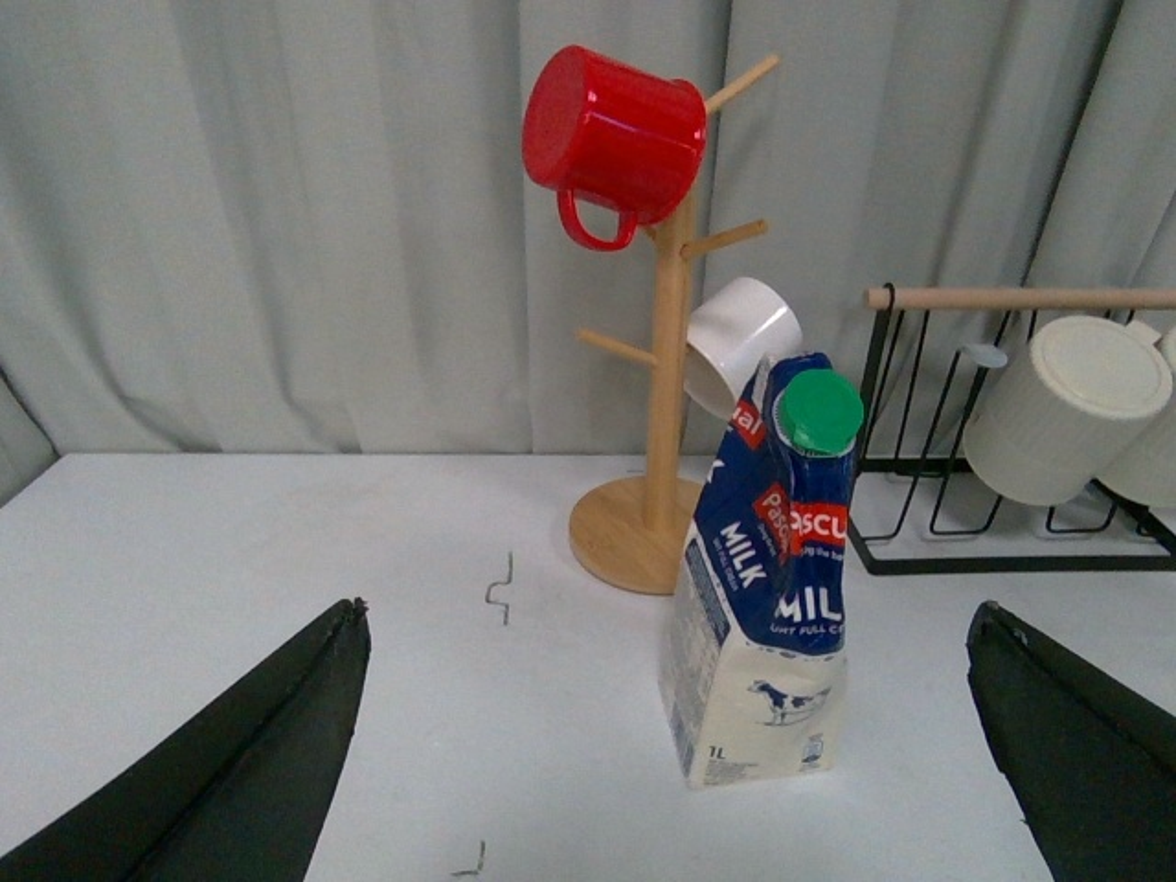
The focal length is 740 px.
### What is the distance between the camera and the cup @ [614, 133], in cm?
32.9 cm

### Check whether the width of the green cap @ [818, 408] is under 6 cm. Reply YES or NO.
YES

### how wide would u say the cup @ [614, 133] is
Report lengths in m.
0.086 m

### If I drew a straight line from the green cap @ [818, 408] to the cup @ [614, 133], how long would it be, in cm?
16.0 cm

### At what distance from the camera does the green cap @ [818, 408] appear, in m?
0.264 m

